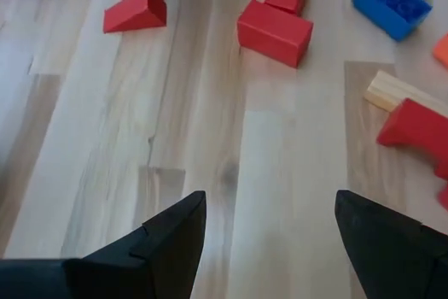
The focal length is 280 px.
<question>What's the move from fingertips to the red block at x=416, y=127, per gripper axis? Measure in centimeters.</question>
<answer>11.5 centimetres right, 0.7 centimetres up and 10.0 centimetres forward</answer>
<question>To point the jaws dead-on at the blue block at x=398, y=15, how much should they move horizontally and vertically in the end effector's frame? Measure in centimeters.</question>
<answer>12.5 centimetres right and 8.9 centimetres up</answer>
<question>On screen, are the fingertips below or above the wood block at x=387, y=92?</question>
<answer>below</answer>
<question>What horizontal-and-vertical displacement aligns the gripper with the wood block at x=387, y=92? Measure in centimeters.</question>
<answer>10.8 centimetres right and 2.7 centimetres up</answer>
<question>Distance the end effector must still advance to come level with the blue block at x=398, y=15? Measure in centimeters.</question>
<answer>17.2 centimetres</answer>
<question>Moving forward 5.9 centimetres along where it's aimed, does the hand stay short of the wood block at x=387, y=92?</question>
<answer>yes</answer>
